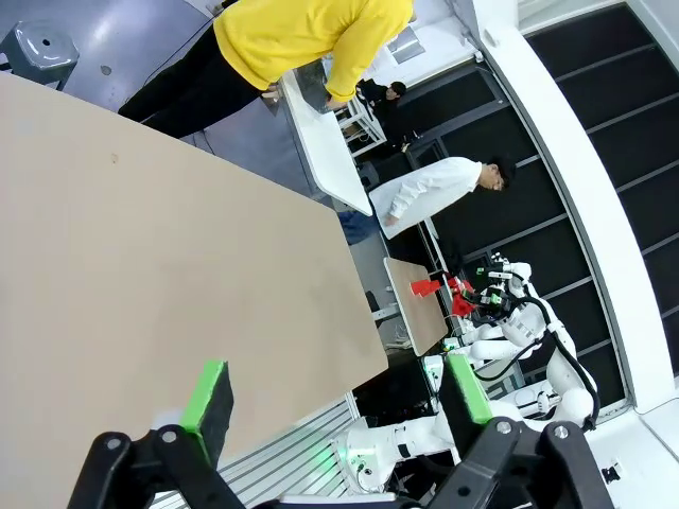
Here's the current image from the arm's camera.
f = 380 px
Work out how far the spot at (30, 128) is from the camera's viewpoint.
Somewhere near 0.39 metres.

Which has the larger distance to the camera, the spot at (631, 205) or the spot at (125, 185)?
The spot at (631, 205) is further away.

If you stretched a string from the spot at (30, 128) straight to the spot at (632, 84), how long would it be?
I get 4.89 metres.

For this image, determine the depth of the spot at (632, 84).
Around 3.06 metres.

